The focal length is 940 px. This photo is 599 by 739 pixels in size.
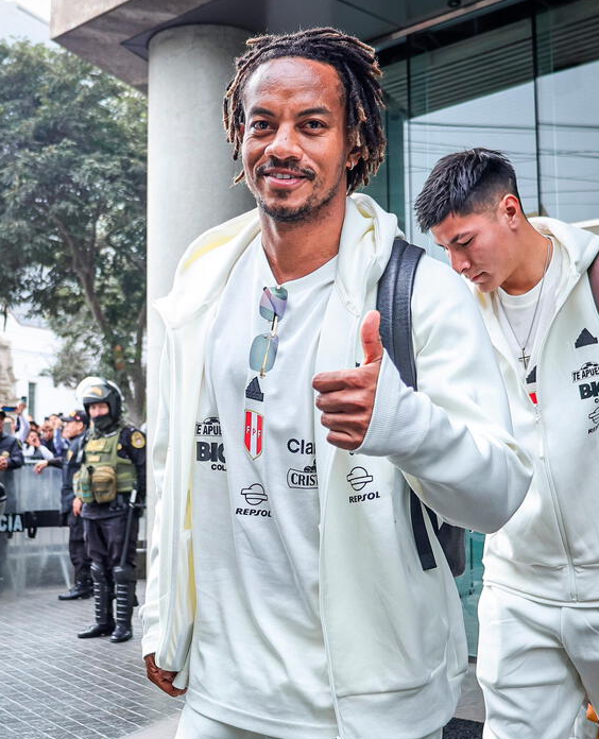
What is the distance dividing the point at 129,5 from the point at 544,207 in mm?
3631

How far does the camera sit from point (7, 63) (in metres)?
22.2

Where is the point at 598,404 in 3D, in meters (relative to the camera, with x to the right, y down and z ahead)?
(0.92, 0.11, 2.88)

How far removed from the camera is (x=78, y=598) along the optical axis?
11100mm

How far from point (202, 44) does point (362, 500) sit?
6676 mm

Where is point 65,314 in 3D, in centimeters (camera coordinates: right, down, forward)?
(-626, -146, 2492)

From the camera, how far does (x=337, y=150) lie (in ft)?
6.61

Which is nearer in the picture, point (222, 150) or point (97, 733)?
point (97, 733)

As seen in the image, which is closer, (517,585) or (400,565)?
(400,565)

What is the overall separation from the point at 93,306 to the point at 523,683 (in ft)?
64.8

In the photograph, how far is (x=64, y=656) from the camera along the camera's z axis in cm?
780

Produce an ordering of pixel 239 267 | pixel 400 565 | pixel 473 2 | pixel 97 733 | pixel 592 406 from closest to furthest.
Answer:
pixel 400 565 < pixel 239 267 < pixel 592 406 < pixel 97 733 < pixel 473 2

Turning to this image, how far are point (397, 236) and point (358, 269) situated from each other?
0.15 metres

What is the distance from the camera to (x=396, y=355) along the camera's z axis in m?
1.81

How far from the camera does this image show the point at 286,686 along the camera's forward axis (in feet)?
6.00

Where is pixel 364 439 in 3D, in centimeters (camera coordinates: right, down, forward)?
(10, 11, 150)

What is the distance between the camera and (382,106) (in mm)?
2260

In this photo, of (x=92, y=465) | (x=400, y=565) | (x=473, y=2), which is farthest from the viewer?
(x=92, y=465)

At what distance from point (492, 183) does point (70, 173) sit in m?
19.1

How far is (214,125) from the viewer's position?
25.5 ft

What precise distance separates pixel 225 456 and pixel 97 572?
7.22 m

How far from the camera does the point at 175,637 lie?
6.62ft

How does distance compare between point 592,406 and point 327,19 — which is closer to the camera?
point 592,406
